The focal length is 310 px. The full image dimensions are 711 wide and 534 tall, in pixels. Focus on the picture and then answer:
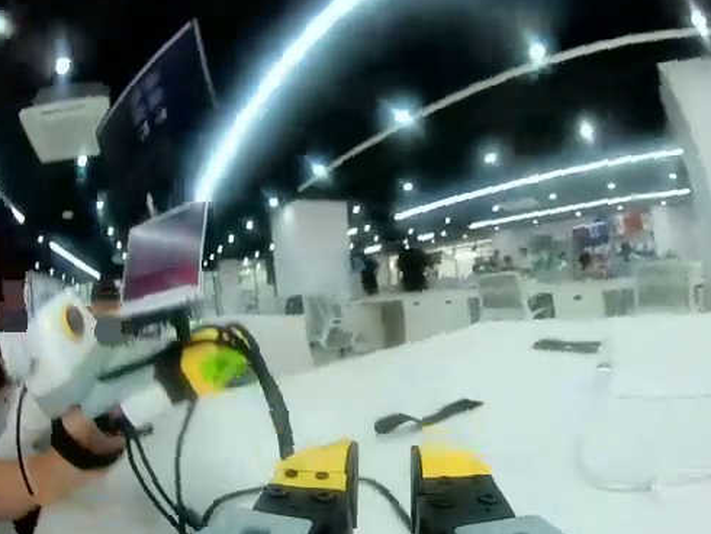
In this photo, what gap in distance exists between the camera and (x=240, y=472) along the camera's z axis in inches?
8.79

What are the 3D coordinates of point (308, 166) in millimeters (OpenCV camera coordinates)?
(-666, -1383, 4042)

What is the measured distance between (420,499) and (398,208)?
5.108m

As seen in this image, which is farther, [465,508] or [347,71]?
[347,71]

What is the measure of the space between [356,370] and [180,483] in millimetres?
410

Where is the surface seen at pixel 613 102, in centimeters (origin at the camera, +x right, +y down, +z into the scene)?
(276.5, -198.8, 216.4)

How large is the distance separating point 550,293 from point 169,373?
2321 millimetres

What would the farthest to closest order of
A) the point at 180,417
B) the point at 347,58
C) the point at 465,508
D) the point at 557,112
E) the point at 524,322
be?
1. the point at 557,112
2. the point at 347,58
3. the point at 524,322
4. the point at 180,417
5. the point at 465,508

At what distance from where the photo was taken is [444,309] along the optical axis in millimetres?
2581

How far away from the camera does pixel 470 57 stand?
7.035ft

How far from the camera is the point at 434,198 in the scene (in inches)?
186.55

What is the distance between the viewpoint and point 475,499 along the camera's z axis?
0.058 m

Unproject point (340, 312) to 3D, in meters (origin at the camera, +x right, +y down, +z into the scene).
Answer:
(-0.186, 0.546, 3.677)

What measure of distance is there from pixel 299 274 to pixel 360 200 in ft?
5.682

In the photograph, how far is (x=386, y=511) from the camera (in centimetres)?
16.0

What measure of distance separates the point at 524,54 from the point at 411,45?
3.340 ft

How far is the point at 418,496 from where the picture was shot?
6.3 cm

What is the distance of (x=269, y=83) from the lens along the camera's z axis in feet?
6.608

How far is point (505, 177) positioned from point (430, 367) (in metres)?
4.515

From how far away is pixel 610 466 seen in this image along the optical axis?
0.429ft

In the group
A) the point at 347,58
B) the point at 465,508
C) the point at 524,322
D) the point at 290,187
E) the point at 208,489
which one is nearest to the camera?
the point at 465,508

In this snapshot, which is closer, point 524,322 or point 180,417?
point 180,417

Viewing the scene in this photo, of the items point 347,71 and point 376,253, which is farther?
point 376,253
